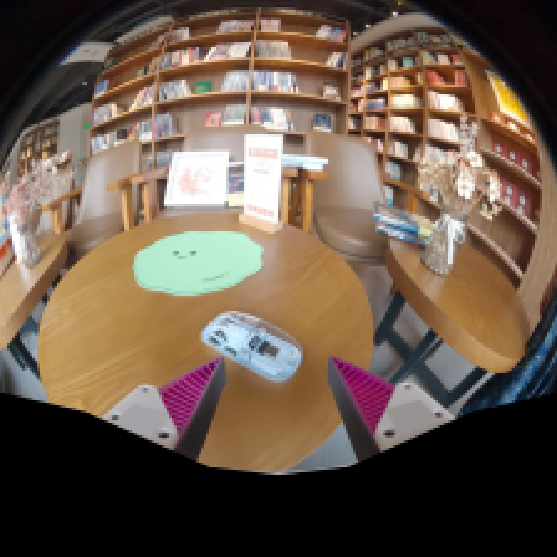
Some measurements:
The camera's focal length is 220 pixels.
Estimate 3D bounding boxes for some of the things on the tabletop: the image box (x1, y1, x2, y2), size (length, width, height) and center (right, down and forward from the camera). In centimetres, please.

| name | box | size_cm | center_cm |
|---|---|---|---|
| transparent computer mouse | [201, 311, 303, 383] | [10.9, 5.9, 2.0] | [-2.7, 6.9, 23.3] |

